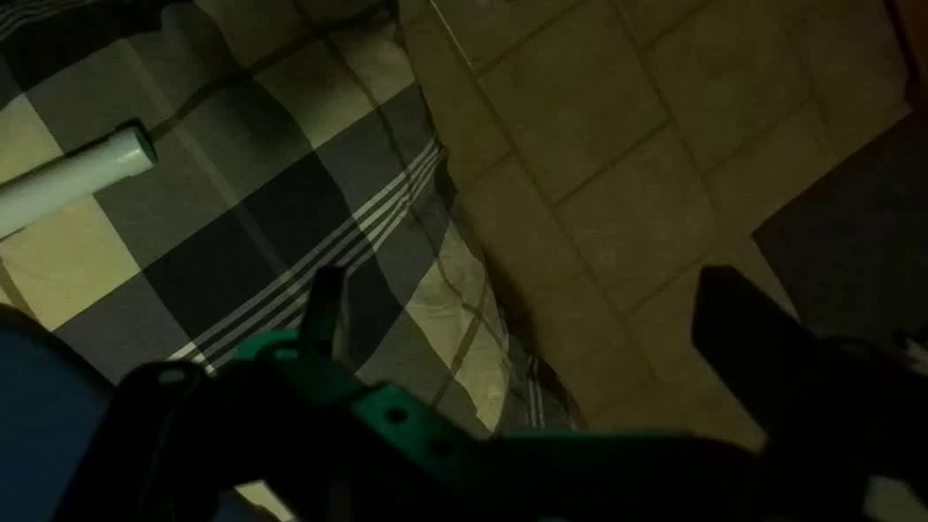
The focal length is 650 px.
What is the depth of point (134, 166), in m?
0.46
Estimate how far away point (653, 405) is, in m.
1.56
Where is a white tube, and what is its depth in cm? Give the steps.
Pixel: (72, 177)
Endpoints: (48, 164), (67, 204)
Apparent size = √((67 - 48)² + (204 - 164)²) = 44 px
Physical size ≈ 3.2 cm
Depth = focal length · physical size / apparent size = 650 · 3.2 / 44 = 47.3 cm
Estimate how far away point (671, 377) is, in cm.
154.9
